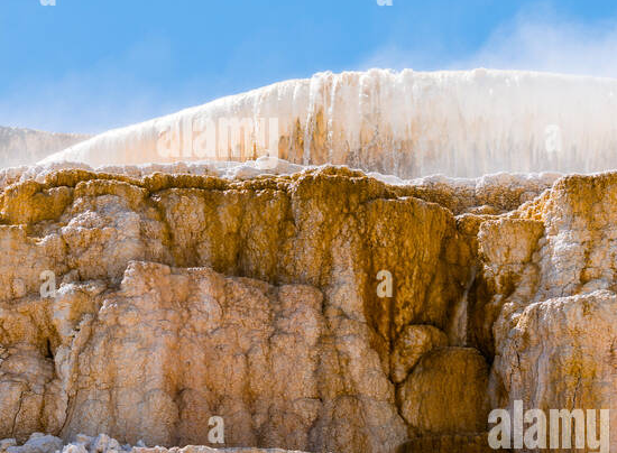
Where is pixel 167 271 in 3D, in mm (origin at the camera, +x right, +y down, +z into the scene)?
(-1637, 529, 25434)

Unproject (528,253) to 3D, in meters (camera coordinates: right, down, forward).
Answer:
(2.64, 0.33, 26.42)

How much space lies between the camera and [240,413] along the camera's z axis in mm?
25167

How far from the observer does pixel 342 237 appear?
1052 inches

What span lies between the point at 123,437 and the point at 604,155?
15.0 meters

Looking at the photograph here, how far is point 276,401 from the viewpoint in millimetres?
25401

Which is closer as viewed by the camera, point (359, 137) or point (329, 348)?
point (329, 348)

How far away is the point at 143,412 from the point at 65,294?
1826 millimetres

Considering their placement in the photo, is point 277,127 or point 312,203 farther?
point 277,127

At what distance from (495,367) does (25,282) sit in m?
5.61

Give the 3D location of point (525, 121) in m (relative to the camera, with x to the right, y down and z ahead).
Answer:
(3.65, -1.77, 37.00)

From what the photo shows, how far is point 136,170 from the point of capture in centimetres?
2824

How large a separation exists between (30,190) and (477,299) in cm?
564

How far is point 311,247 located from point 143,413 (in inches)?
136

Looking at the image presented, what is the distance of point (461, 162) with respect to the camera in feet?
120

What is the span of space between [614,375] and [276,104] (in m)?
13.6

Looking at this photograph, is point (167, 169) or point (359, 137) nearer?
point (167, 169)

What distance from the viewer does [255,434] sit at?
25178 mm

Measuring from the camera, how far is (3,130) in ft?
180

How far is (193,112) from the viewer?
38.5 m

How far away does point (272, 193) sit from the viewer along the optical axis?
27.2 meters
